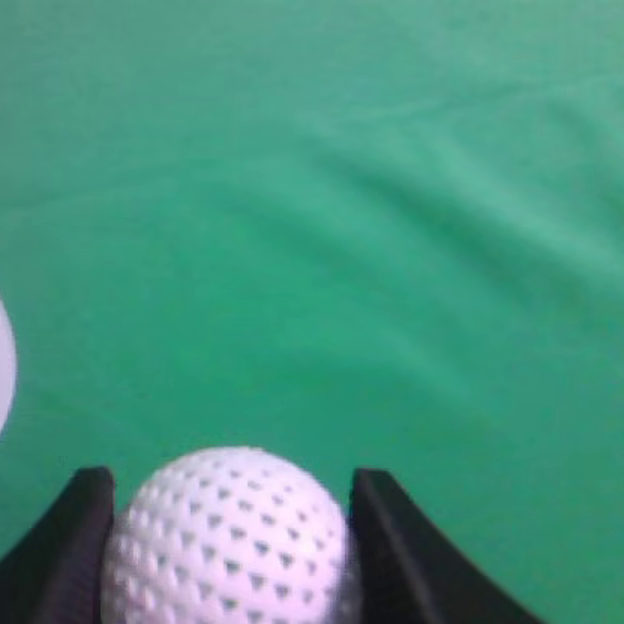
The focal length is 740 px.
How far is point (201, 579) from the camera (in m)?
0.09
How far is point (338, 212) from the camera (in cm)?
27.6
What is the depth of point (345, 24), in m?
0.28
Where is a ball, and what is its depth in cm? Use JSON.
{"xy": [231, 588], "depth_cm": 9.3}
